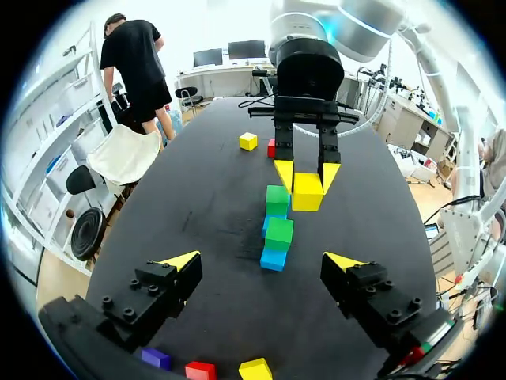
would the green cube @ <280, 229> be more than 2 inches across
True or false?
false
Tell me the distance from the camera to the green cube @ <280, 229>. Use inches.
around 7.6 inches
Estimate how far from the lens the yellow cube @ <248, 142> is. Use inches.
around 14.5 inches
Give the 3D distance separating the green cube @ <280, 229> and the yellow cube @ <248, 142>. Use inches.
around 9.5 inches
